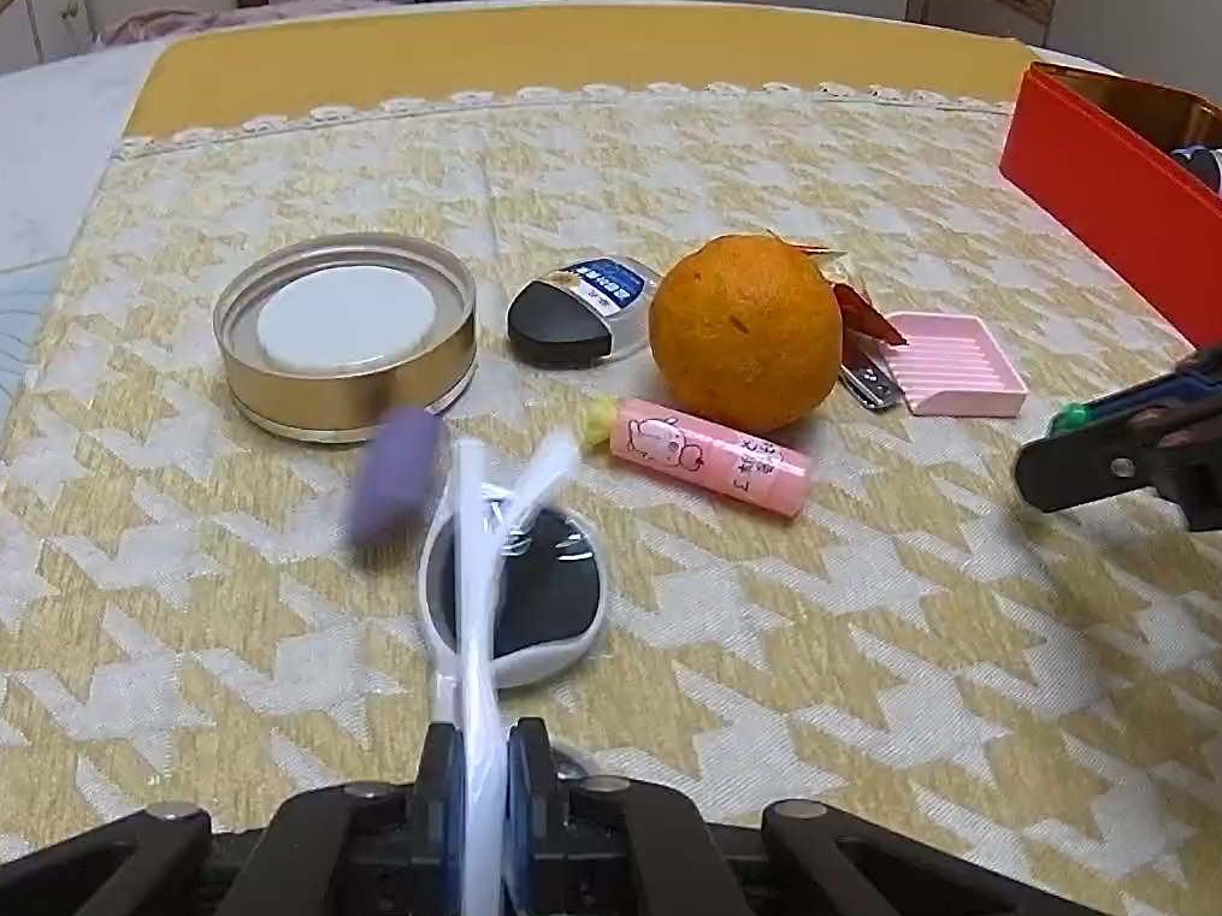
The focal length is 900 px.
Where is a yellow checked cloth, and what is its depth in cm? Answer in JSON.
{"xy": [1184, 733], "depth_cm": 17.6}
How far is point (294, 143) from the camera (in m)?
0.39
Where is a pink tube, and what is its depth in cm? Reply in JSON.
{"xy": [742, 467], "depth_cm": 22.2}
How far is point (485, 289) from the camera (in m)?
0.30
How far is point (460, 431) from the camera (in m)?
0.25
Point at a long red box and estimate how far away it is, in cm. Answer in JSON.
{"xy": [1090, 141], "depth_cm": 32.0}
